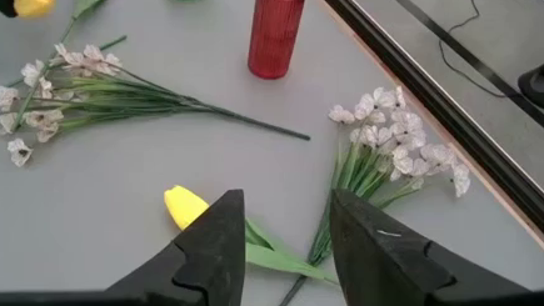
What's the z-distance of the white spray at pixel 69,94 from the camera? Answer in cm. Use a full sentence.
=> The distance from the camera to the white spray at pixel 69,94 is 42.2 cm.
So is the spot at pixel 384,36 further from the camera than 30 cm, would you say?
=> Yes
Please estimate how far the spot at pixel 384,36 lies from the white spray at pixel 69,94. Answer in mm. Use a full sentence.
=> Between the spot at pixel 384,36 and the white spray at pixel 69,94, the distance is 408 mm.
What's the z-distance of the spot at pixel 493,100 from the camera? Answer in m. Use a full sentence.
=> The spot at pixel 493,100 has a depth from the camera of 1.849 m.
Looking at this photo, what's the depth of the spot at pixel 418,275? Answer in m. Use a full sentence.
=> The spot at pixel 418,275 lies at roughly 0.065 m from the camera.
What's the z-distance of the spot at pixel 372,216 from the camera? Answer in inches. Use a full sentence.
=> In camera coordinates, the spot at pixel 372,216 has a depth of 3.5 in.
